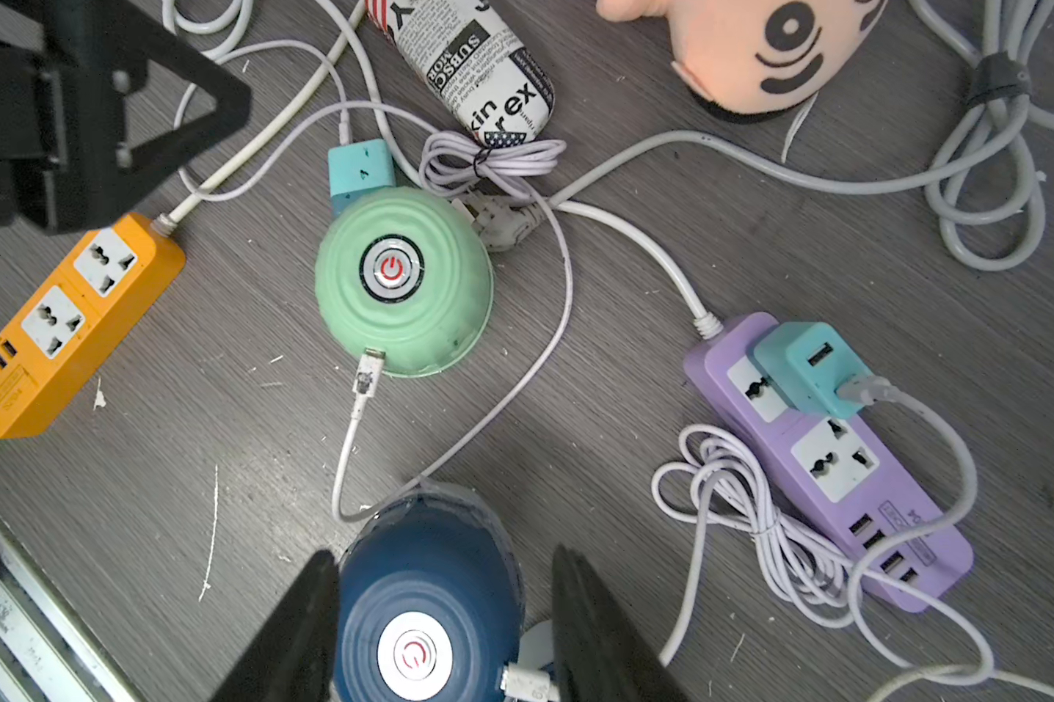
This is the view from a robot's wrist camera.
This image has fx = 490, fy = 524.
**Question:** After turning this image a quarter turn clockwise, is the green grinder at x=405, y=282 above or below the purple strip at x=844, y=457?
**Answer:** Above

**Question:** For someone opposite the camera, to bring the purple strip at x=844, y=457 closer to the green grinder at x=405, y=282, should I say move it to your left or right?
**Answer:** Right

